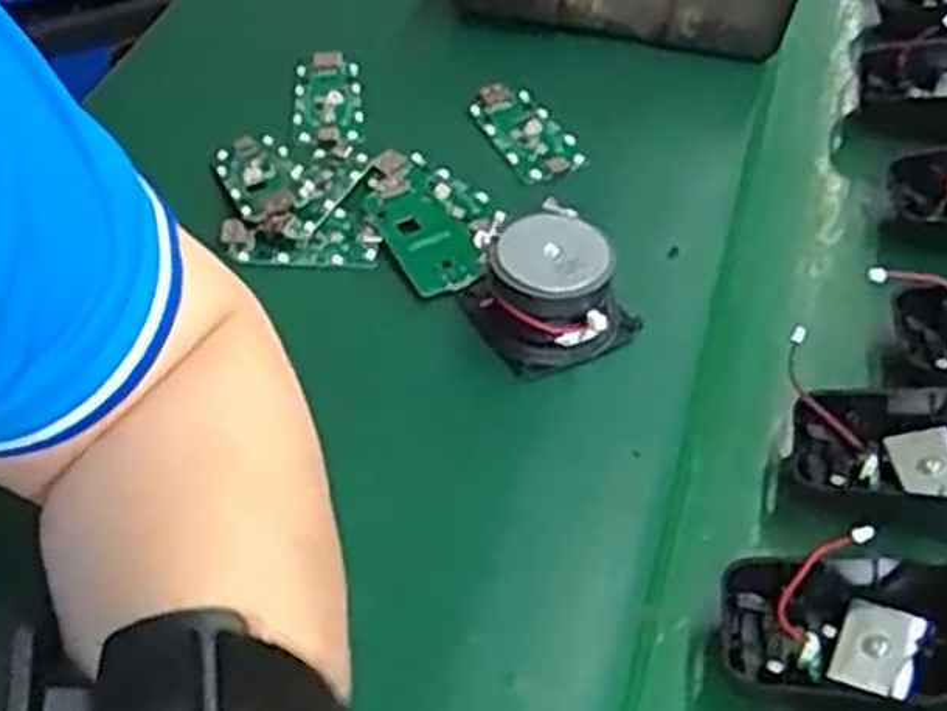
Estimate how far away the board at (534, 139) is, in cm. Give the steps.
Edges: (486, 85), (563, 176)
True span ≈ 5.3 cm
Apparent span = √((563 - 486)² + (176 - 85)²) = 119 px
Focal length ≈ 1130 px
Distance = focal length × true span / apparent span = 1130 × 5.3 / 119 = 50.3 cm
